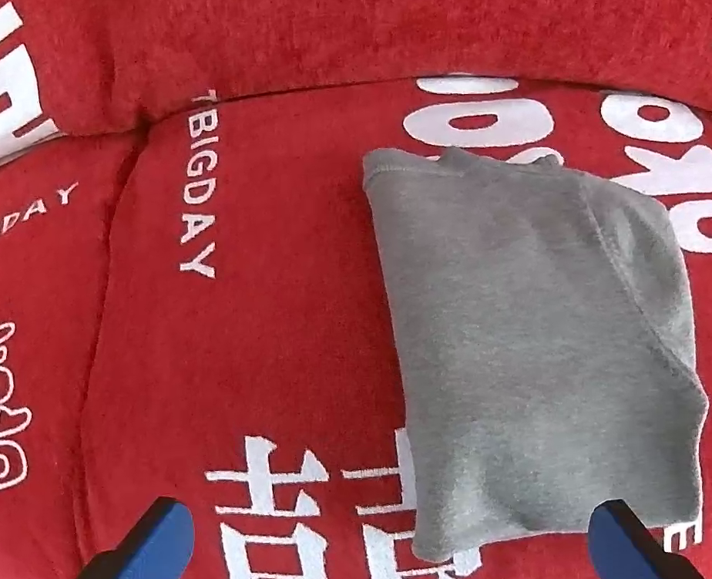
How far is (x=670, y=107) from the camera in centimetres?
41.1

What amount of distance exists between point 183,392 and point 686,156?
0.526 metres

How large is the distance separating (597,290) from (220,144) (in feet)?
1.184

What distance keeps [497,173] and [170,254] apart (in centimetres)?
28.4

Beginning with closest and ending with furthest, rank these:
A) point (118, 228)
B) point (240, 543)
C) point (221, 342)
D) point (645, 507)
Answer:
point (645, 507) < point (240, 543) < point (221, 342) < point (118, 228)

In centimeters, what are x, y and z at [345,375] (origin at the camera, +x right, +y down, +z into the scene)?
(-0.8, 6.1, 33.7)

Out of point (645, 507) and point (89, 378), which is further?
point (89, 378)

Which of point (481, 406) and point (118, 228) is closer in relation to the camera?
point (481, 406)

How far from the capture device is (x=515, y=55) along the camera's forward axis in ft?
1.271

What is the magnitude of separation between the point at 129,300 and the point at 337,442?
0.233 m

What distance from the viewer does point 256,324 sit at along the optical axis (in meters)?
0.362

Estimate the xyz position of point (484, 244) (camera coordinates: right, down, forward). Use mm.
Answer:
(85, -31, 311)

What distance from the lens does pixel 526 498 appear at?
251 mm

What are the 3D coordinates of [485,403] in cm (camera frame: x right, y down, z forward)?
(7.5, 6.5, 26.1)

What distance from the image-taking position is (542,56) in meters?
0.384

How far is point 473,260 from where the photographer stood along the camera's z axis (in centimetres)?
30.4

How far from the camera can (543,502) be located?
0.250 m

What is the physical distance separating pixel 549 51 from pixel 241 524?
47.6 cm

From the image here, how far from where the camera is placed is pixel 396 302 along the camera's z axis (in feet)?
0.999

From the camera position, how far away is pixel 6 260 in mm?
425

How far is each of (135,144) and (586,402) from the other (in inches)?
20.41

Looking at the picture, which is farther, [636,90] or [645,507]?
[636,90]

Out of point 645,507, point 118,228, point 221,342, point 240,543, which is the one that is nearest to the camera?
point 645,507
